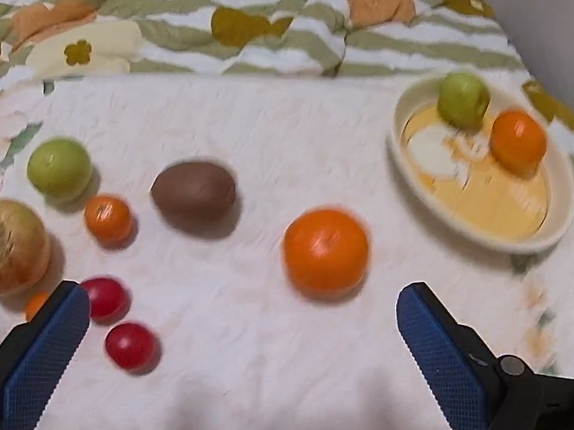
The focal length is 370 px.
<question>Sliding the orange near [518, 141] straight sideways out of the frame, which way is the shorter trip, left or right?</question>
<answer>right</answer>
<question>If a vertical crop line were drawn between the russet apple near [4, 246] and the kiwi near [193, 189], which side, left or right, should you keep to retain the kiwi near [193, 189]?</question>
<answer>right</answer>
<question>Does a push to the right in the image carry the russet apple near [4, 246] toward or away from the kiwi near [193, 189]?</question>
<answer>toward</answer>
